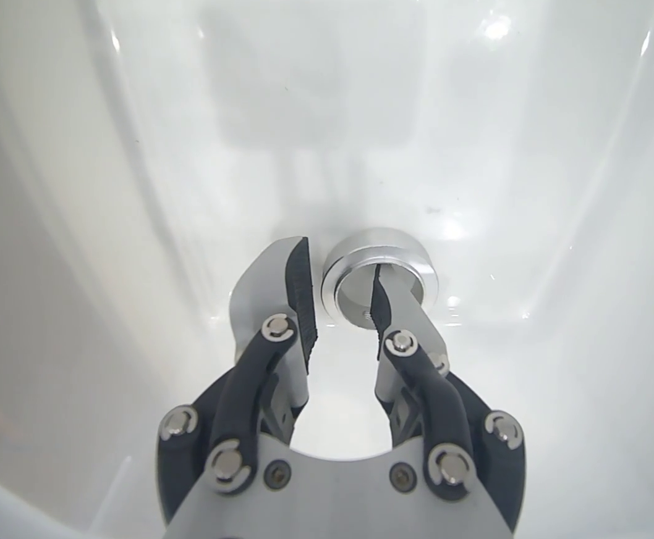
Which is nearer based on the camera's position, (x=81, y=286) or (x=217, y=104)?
(x=217, y=104)

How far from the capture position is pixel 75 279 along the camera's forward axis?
136 mm

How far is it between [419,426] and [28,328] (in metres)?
0.151

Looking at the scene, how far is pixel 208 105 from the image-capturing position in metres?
0.097

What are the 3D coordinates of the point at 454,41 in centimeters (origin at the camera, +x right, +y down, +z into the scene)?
(3.9, -7.0, 8.5)

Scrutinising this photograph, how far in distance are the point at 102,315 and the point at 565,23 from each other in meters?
0.224

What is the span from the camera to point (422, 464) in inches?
2.38

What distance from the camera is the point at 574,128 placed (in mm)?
97

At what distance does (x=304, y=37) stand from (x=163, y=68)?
0.046m

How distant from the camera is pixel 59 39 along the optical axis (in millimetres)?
88

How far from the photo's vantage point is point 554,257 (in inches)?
5.03

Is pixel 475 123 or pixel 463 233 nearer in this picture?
pixel 475 123

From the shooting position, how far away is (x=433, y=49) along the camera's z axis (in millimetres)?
87

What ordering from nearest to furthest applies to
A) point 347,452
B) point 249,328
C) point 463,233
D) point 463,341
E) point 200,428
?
point 200,428
point 249,328
point 463,233
point 463,341
point 347,452

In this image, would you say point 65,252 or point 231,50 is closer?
point 231,50

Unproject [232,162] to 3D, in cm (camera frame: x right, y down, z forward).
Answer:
(-3.5, -3.9, 10.9)

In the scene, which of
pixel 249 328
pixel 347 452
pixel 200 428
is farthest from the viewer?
pixel 347 452

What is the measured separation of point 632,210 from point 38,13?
230mm

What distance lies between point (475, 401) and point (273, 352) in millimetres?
56

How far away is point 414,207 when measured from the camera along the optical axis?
0.382 ft

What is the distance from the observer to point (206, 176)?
113mm

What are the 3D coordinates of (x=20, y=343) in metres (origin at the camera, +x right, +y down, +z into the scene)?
(-0.121, 0.029, 0.113)
